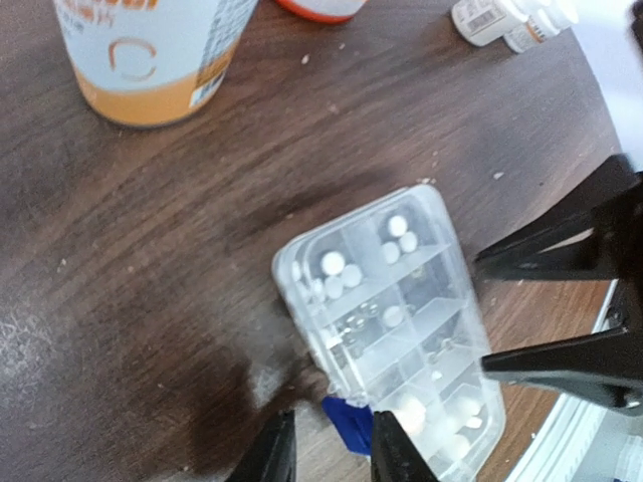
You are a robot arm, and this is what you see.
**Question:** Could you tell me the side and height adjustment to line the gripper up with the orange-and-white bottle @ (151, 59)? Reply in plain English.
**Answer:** 41 mm to the left and 101 mm up, roughly.

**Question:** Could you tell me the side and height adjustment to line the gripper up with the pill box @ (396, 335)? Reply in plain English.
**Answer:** 25 mm to the right and 2 mm up, roughly.

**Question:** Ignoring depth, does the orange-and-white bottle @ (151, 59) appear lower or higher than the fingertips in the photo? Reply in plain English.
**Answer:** The orange-and-white bottle @ (151, 59) is higher in the photo.

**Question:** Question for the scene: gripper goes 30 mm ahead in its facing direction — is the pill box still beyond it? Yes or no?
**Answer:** yes

